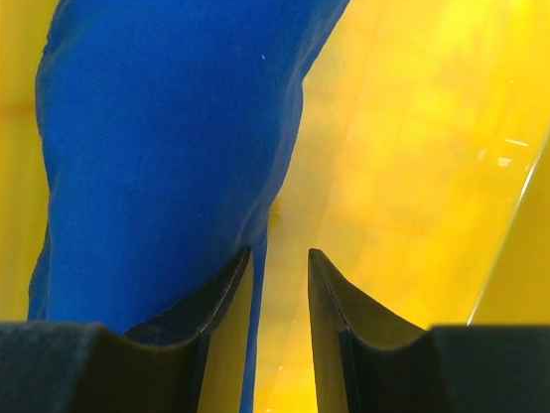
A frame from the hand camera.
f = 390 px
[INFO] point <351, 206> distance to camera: 18 centimetres
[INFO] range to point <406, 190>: 19 centimetres
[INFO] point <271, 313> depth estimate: 19 centimetres
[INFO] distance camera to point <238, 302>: 10 centimetres
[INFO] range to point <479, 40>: 17 centimetres
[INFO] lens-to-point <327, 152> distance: 17 centimetres
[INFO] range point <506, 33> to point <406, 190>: 8 centimetres
